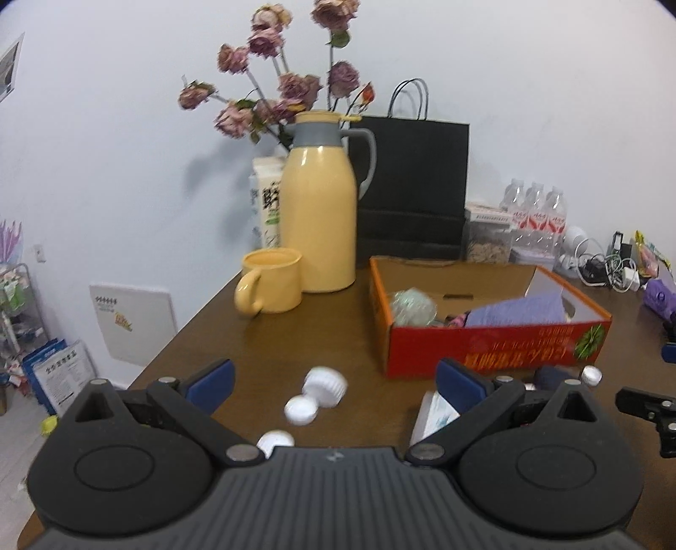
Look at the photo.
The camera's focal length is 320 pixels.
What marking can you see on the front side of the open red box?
It has gold-coloured lettering along its front.

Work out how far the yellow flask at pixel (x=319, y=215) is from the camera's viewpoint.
50.9 cm

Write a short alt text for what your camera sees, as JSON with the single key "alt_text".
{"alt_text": "A robot gripper in front of a brown table holding a yellow jug and mug, dried flowers, a black paper bag and an open red box."}

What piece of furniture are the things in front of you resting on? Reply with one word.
Table

